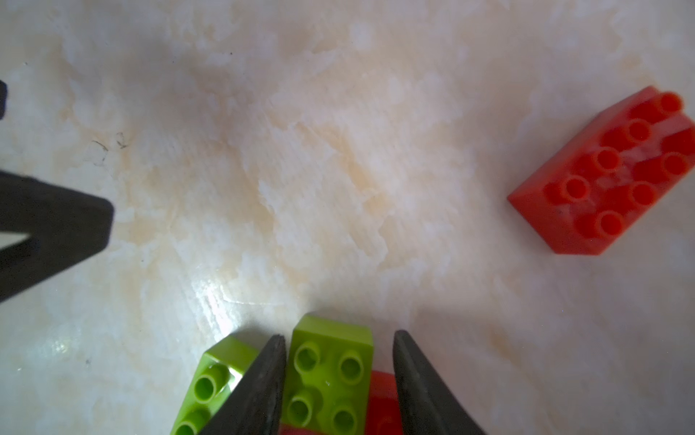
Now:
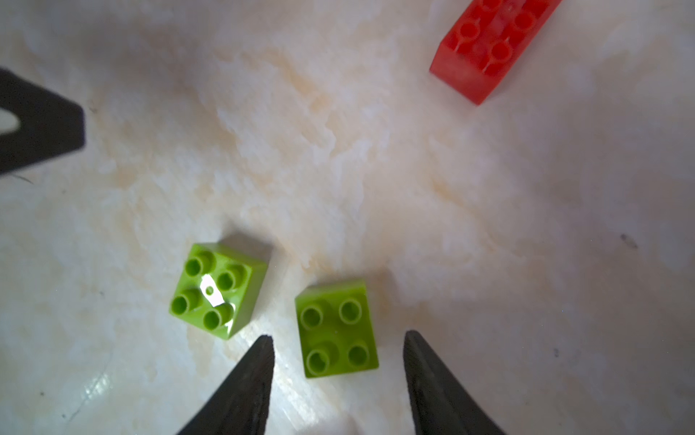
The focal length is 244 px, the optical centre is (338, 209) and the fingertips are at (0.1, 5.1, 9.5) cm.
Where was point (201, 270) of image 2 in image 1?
[213, 393]
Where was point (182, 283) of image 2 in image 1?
[189, 404]
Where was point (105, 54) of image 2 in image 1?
[148, 85]
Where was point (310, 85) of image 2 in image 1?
[368, 180]
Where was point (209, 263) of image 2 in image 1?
[222, 381]
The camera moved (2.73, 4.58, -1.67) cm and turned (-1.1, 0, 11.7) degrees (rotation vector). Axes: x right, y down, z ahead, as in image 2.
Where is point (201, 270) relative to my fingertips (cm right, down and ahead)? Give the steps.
In image 1: (213, 393)
Lens distortion: small
Without the rotation = (213, 393) rotated by (1.1, 0, -11.7) degrees = (254, 407)
Shift in y = 407 - 270 = 137 px
Pixels from centre = 407 - 209 = 198 px
Depth = (focal length * move down - pixels from centre * move ahead) / shift = (244 * 4.58 - 198 * (-1.67)) / 137 = (1117.52 - (-330.66)) / 137 = 1448.18 / 137 = 10.6 cm
Right of the camera: about -6.0 cm
Down from the camera: about 2.5 cm
Offset = (right, down, depth) - fingertips = (-6.0, 2.5, 10.6) - (0.1, 5.1, 9.5) = (-6.1, -2.6, 1.1) cm
Between the fingers? no
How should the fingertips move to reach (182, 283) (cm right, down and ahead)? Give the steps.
In image 1: (189, 404)
Lens distortion: small
Without the rotation = (189, 404) rotated by (1.1, 0, -11.7) degrees = (233, 422)
Shift in y = 422 - 283 = 139 px
Pixels from centre = 422 - 209 = 213 px
Depth = (focal length * move down - pixels from centre * move ahead) / shift = (244 * 4.58 - 213 * (-1.67)) / 139 = (1117.52 - (-355.71)) / 139 = 1473.23 / 139 = 10.6 cm
Right of the camera: about -6.8 cm
Down from the camera: about 3.0 cm
Offset = (right, down, depth) - fingertips = (-6.8, 3.0, 10.6) - (0.1, 5.1, 9.5) = (-6.9, -2.1, 1.1) cm
Between the fingers? no
